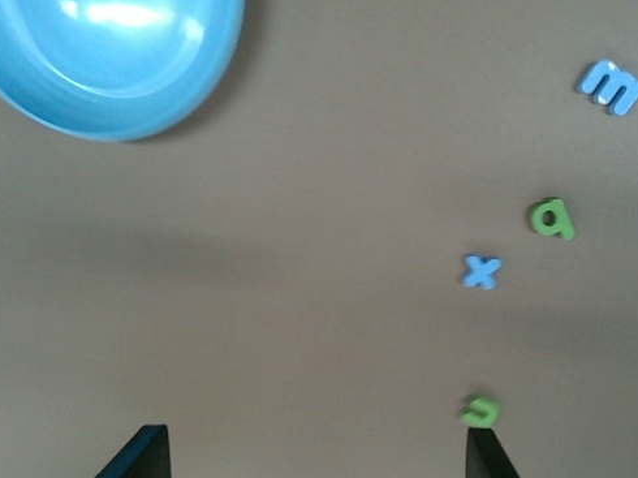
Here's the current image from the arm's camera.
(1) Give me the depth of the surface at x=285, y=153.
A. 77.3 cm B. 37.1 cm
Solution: B
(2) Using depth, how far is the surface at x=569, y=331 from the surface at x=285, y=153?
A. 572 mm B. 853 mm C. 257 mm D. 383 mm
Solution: C
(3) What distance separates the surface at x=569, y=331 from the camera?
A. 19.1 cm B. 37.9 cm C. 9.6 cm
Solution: B
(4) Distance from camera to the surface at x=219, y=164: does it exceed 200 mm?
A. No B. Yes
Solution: B
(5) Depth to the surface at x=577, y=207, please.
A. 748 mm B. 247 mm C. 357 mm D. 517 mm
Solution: C
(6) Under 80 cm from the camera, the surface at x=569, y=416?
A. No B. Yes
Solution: B
